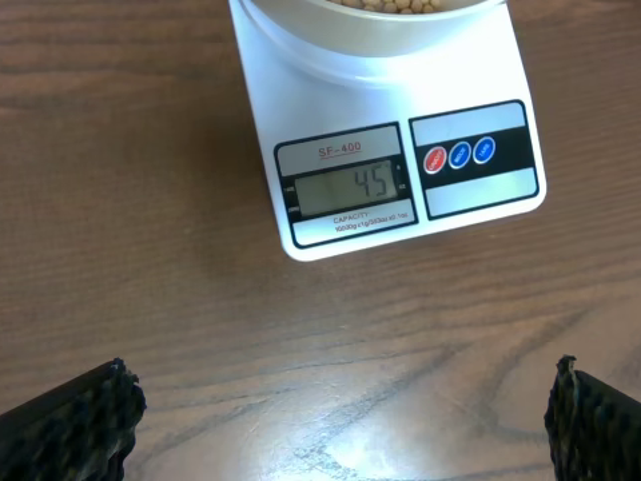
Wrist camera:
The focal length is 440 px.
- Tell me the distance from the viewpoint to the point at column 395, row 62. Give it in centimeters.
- Looks like 21.7 cm.
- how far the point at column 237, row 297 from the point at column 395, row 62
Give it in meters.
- Roughly 0.148 m in a straight line.
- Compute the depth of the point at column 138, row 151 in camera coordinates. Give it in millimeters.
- It's 240 mm away.
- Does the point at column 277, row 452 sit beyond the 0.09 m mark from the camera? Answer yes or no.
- Yes
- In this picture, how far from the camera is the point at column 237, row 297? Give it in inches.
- It's roughly 9.3 in from the lens.
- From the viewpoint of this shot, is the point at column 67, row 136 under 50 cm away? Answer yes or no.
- Yes
